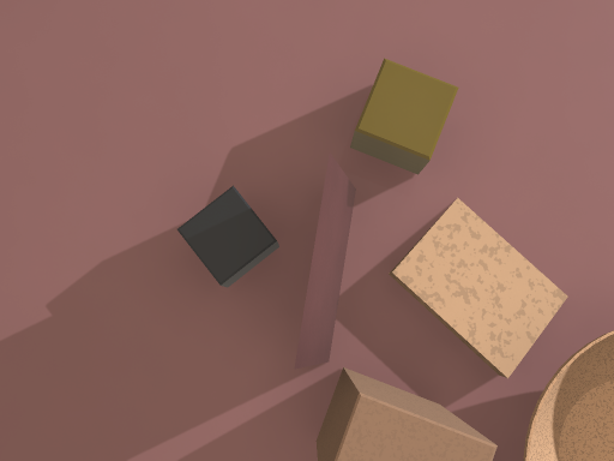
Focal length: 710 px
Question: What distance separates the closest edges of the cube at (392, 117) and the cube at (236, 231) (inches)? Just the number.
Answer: 2.2

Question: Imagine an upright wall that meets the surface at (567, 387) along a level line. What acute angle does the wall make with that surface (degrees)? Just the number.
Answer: 41

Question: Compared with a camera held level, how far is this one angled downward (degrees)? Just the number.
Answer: 84

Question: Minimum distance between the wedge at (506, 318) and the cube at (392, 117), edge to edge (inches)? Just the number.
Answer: 0.9

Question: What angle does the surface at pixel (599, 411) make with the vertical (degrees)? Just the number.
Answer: 90

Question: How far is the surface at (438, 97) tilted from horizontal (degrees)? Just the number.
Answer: 0

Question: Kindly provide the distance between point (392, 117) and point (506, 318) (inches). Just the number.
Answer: 4.2

